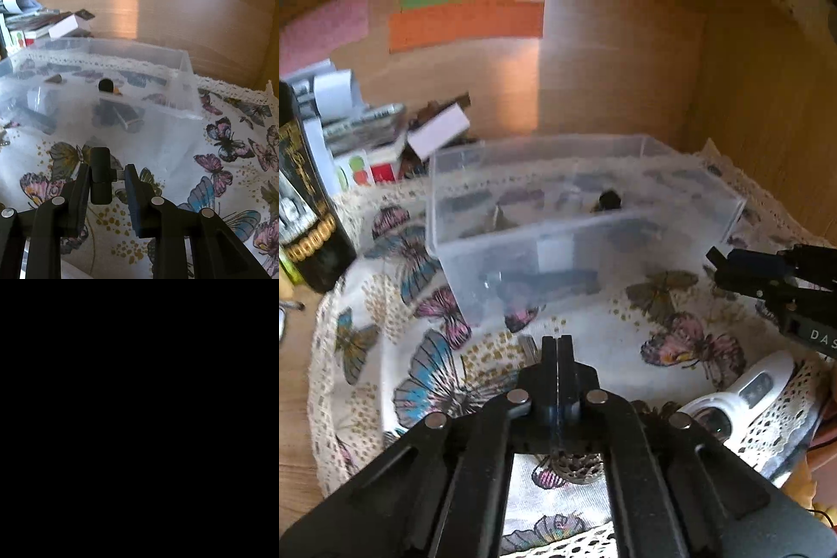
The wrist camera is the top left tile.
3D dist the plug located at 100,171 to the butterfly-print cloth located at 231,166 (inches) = 6.2
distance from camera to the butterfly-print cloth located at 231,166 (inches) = 7.1
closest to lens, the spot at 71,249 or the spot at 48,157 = spot at 71,249
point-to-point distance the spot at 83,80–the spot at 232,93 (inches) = 11.3
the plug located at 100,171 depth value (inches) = 4.6
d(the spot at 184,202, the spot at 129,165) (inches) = 2.9
